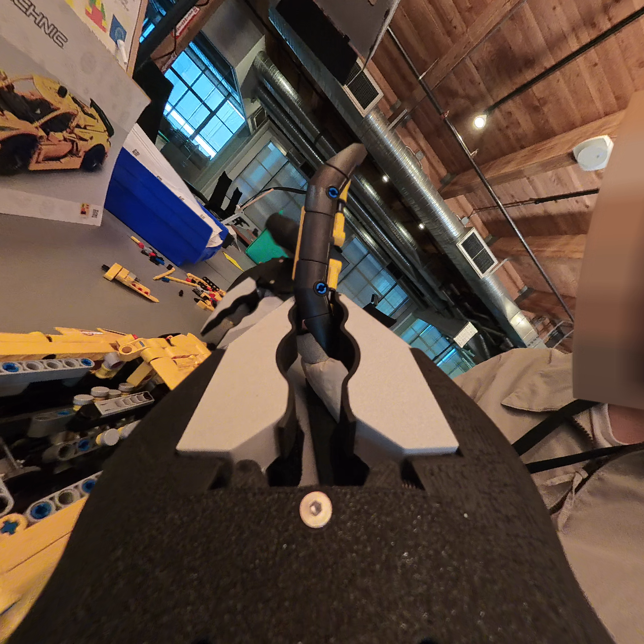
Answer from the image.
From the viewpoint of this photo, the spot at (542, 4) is 1.977 m away.
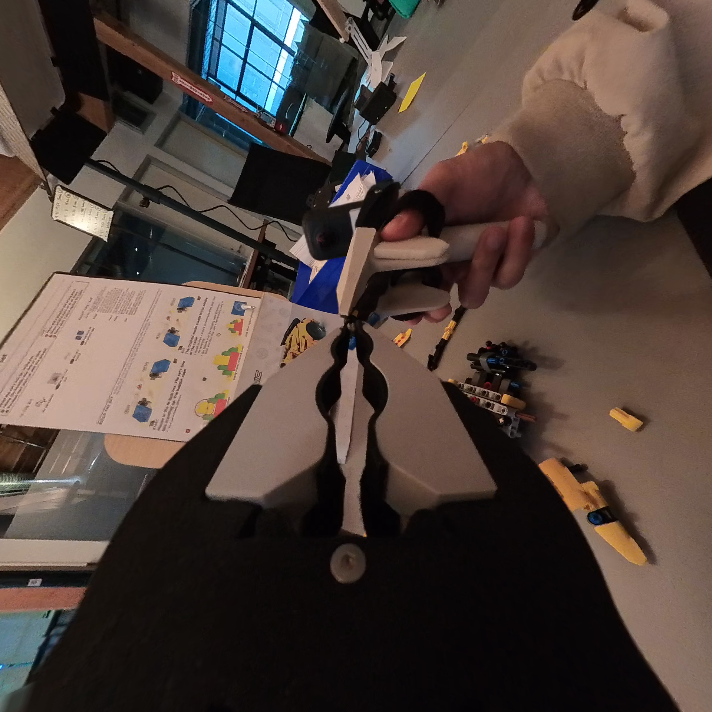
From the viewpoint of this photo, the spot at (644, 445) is 0.186 m away.
